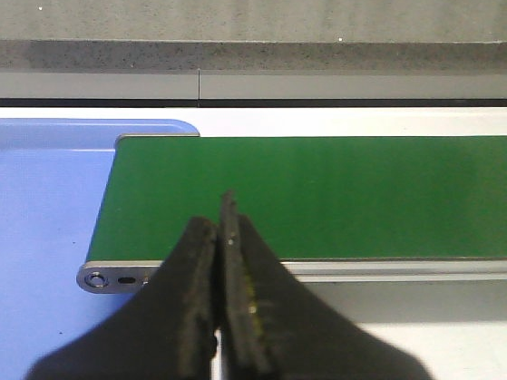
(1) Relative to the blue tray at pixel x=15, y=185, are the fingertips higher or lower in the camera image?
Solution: lower
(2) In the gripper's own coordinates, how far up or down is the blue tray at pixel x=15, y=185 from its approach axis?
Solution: down by 12.8 centimetres
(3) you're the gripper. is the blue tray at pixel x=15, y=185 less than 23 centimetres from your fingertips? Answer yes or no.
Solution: no
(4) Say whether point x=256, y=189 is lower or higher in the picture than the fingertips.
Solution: higher
